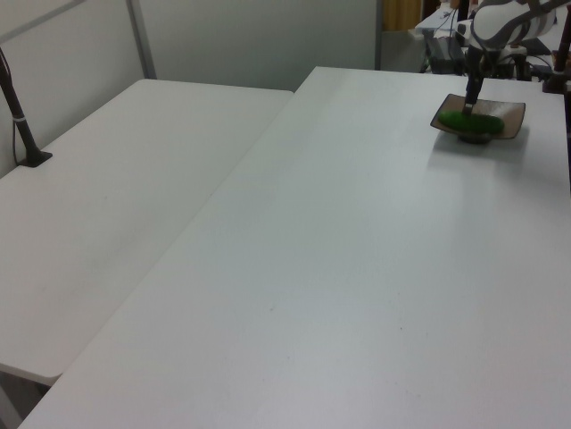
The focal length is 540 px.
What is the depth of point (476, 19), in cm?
113.8
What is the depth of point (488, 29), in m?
1.118
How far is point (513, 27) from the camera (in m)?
1.086
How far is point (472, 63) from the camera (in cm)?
130.8
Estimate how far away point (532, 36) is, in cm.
115.9
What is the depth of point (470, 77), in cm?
134.2
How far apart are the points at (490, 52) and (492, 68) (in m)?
0.038
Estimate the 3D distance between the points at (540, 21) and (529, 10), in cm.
10.6
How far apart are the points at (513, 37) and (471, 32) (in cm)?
16.8
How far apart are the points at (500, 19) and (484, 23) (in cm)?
3.3
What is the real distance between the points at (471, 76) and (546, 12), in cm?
31.6
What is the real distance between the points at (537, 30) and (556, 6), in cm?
13.7
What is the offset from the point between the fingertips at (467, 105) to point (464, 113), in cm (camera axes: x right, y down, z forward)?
-2.3, 2.8, -4.1
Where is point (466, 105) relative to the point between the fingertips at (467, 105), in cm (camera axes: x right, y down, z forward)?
-2.2, 0.8, -5.2
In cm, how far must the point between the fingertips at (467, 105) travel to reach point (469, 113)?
5.8
